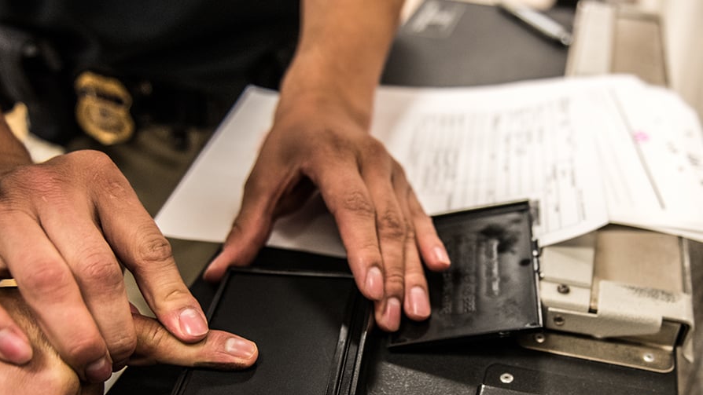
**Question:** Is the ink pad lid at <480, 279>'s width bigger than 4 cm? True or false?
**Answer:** true

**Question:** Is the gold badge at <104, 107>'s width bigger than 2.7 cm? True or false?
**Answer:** true

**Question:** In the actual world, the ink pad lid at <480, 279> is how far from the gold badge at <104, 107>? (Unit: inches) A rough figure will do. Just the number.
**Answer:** 16

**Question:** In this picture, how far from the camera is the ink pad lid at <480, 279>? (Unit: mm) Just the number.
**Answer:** 549

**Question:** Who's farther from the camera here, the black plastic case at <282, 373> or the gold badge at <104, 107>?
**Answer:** gold badge

